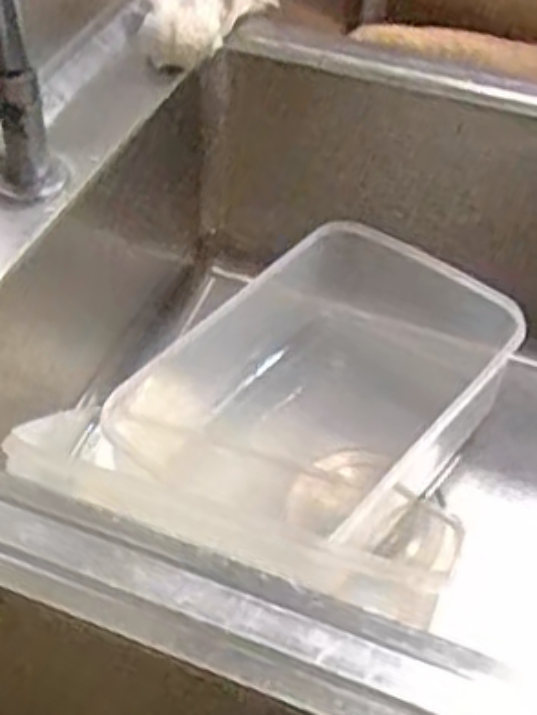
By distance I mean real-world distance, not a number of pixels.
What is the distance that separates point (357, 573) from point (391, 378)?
0.273 m

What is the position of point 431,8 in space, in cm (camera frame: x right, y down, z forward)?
(26.2, -55.9, 163.4)

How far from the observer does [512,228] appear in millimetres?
829

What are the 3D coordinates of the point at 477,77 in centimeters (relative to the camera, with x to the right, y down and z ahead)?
(14.7, -19.6, 72.0)

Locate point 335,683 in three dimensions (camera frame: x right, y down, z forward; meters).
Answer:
(0.025, 0.123, 0.410)

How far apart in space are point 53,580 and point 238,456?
288 mm

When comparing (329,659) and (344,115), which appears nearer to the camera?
(329,659)

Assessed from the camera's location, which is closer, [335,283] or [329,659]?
[329,659]

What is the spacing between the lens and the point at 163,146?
77.9 cm

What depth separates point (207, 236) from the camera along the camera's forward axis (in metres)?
0.835

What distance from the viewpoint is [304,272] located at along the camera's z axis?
787mm

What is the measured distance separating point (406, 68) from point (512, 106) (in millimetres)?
80

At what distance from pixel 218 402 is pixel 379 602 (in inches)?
9.38

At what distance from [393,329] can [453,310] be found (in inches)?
1.88

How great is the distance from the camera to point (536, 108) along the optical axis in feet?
2.331

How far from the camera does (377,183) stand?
854 millimetres

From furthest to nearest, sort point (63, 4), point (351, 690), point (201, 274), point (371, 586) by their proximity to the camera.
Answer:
point (201, 274) → point (63, 4) → point (371, 586) → point (351, 690)

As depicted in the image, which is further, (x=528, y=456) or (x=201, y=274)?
(x=201, y=274)

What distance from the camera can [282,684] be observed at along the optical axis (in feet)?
1.347

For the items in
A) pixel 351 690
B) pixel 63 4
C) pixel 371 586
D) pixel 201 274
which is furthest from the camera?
pixel 201 274

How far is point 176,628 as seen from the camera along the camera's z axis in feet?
1.379

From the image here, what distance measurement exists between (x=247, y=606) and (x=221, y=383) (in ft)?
1.112

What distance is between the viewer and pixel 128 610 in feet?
1.394
